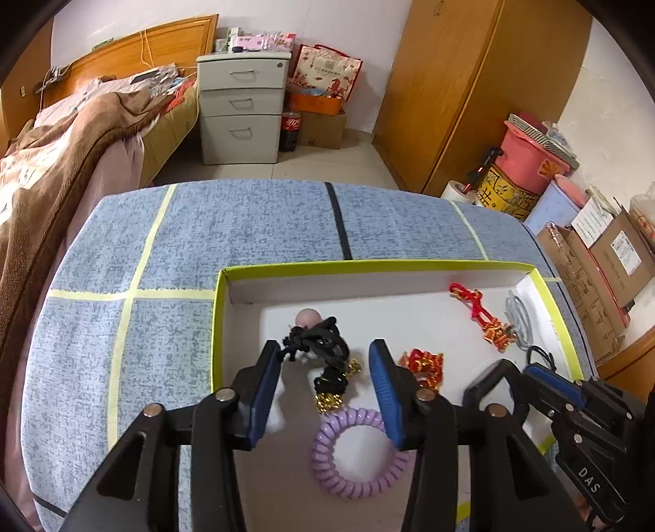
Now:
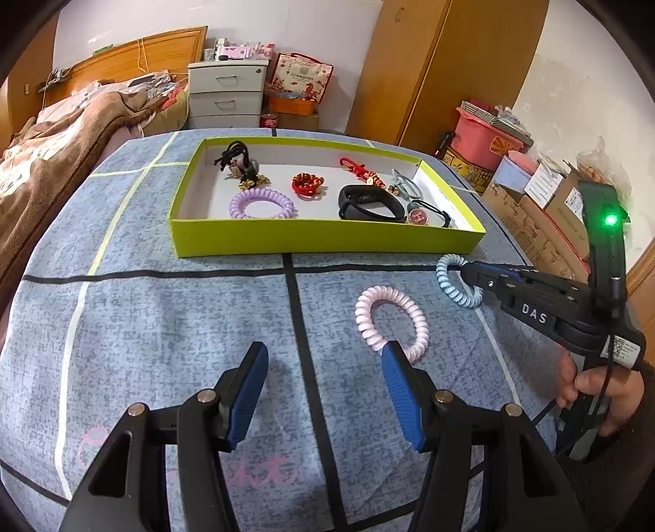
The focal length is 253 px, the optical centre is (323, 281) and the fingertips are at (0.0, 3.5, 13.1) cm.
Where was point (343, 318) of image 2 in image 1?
out of view
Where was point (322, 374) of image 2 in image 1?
out of view
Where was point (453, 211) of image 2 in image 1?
[556, 348]
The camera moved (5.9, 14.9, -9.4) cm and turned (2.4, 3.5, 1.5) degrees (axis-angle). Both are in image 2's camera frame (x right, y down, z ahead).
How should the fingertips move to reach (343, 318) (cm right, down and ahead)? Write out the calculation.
Same point in image 1: out of view, so can't triangulate
Estimated depth ≈ 15.6 cm
Right of the camera = (x - centre x) · depth / focal length = (343 - 323) · 15.6 / 253 = 1.2 cm
Down from the camera = (y - centre y) · depth / focal length = (318 - 281) · 15.6 / 253 = 2.3 cm
Offset = (right, down, depth) - fingertips = (1.2, 2.3, 15.6) - (0.0, 3.5, 13.1) = (1.2, -1.2, 2.5) cm
If I closed now, would that point be between the fingertips? no
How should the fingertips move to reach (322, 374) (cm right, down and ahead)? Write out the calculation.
Same point in image 1: out of view, so can't triangulate
Estimated depth ≈ 13.1 cm
Right of the camera ≈ 0.0 cm
Down from the camera ≈ 5.0 cm
Offset = (right, down, depth) - fingertips = (0.0, 5.0, 13.1) - (0.0, 3.5, 13.1) = (0.0, 1.5, 0.0) cm
If I closed now, would that point be between the fingertips? maybe
